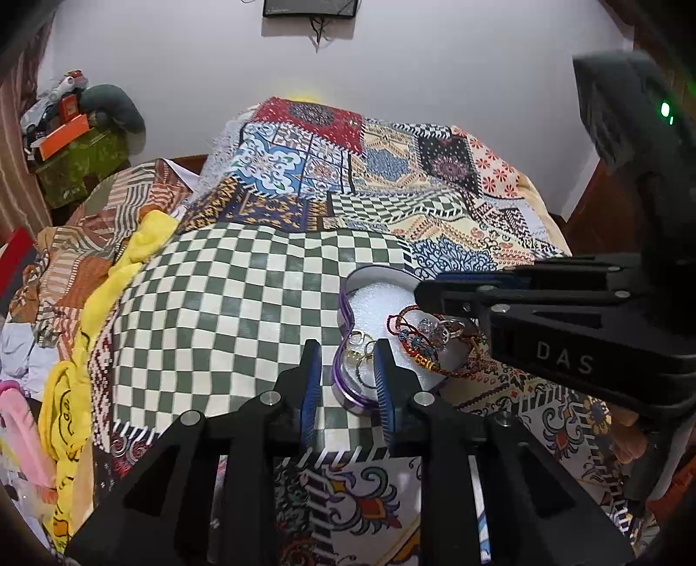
How far is the spot at (379, 458) located from the heart-shaped box at (342, 314), in centimetres?
It comes to 9.8cm.
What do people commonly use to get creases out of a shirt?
A clothes iron.
Need to know how much deeper the patchwork bedspread at (244, 296) is than the spot at (181, 356). Answer in centimetres.
Just about 3.8cm.
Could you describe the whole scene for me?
A bed with a patterned, patchwork-style cover fills most of the view, and an open container of jewelry sits on it. Black gripper parts reach in from the bottom and the right. Behind the bed is a plain pale wall, with clothes and other items piled on the left.
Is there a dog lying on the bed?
No, there isn't.
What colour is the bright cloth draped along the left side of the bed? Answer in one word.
Yellow
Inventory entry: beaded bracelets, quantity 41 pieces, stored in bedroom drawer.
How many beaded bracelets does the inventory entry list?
The entry lists 41 pieces.
How far off is the heart-shaped box at (342, 314) from whoever took this picture, in centimetres?
Depth: 17.7cm.
So how far is the spot at (394, 115) from the patchwork bedspread at (244, 296), in centimetres?
Best guess: 132.7cm.
